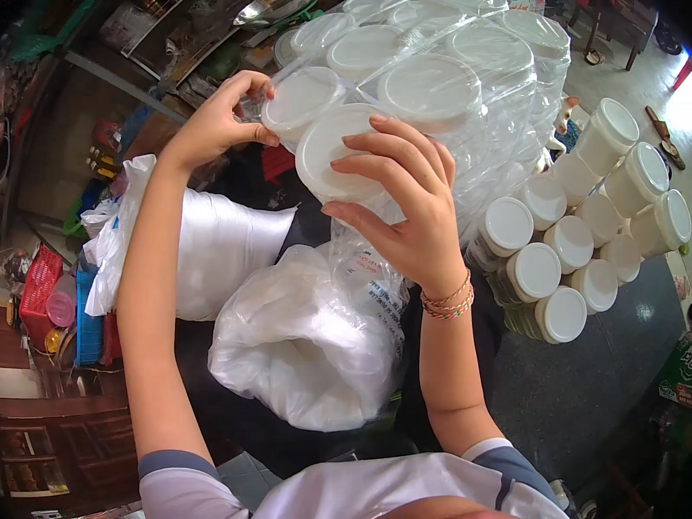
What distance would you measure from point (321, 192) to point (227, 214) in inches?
25.70

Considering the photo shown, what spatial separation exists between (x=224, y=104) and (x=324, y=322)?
0.317m

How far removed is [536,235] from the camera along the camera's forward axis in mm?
403

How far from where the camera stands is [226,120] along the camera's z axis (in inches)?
9.01

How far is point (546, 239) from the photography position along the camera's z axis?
1.270 ft

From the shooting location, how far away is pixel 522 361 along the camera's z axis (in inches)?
25.90

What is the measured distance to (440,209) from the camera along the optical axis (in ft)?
0.609

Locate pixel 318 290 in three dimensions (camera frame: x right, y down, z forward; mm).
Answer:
(-45, 49, 423)

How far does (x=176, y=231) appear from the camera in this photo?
252mm

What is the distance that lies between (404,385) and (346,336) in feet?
0.572

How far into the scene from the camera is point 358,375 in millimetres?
384

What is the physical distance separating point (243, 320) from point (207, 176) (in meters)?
0.855

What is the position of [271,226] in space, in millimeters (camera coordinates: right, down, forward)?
(-273, -120, 945)

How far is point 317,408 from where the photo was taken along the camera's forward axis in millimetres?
451

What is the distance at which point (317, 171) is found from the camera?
8.36 inches

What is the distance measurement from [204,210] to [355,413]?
0.672m

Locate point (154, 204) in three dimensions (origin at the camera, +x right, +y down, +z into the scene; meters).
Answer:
(-0.193, -0.058, 0.214)
